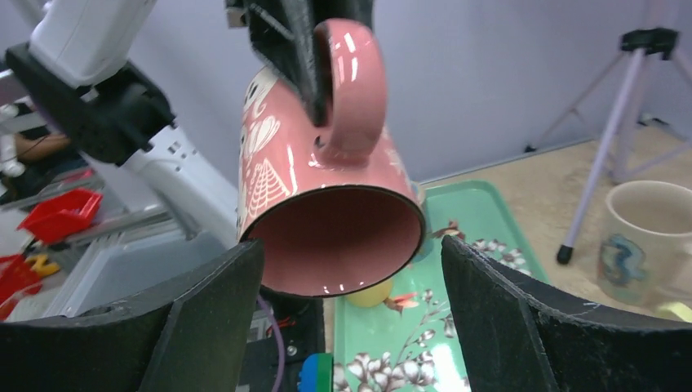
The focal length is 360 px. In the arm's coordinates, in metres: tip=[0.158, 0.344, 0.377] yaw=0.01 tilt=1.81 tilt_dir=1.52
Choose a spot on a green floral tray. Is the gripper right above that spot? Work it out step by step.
Green floral tray: at (397, 351)
Where the gripper would land: (347, 263)
Error right in the picture ≈ -0.015 m, after correcting for the viewing angle (in raw pixels, the point is right of the landing spot)
Error up in the picture ≈ 0.180 m, after correcting for the viewing angle (in raw pixels, the point is below the landing spot)
Picture right, in the arm's axes = (cos(yaw), sin(yaw)) = (cos(0.01), sin(0.01)) = (1.000, 0.010)
Picture up, in the arm's axes = (-sin(yaw), cos(yaw)) = (-0.010, 1.000)
Move = error right × picture right + error up × picture up = -0.015 × (1.000, 0.010) + 0.180 × (-0.010, 1.000) = (-0.017, 0.180) m
New position = tip + move = (0.158, 0.344) + (-0.017, 0.180) = (0.141, 0.524) m
Length of the move = √((-0.017)² + 0.180²) = 0.181 m
Lined up (within 0.02 m)? 0.181 ≥ 0.02, so no
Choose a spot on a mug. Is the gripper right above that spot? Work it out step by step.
Mug: at (645, 253)
Where the gripper would land: (347, 263)
Error right in the picture ≈ 0.279 m
Error up in the picture ≈ 0.181 m
Picture right, in the arm's axes = (cos(yaw), sin(yaw)) = (cos(0.01), sin(0.01)) = (1.000, 0.010)
Picture up, in the arm's axes = (-sin(yaw), cos(yaw)) = (-0.010, 1.000)
Move = error right × picture right + error up × picture up = 0.279 × (1.000, 0.010) + 0.181 × (-0.010, 1.000) = (0.277, 0.184) m
New position = tip + move = (0.158, 0.344) + (0.277, 0.184) = (0.435, 0.528) m
Length of the move = √(0.277² + 0.184²) = 0.333 m
Lined up (within 0.02 m)? 0.333 ≥ 0.02, so no
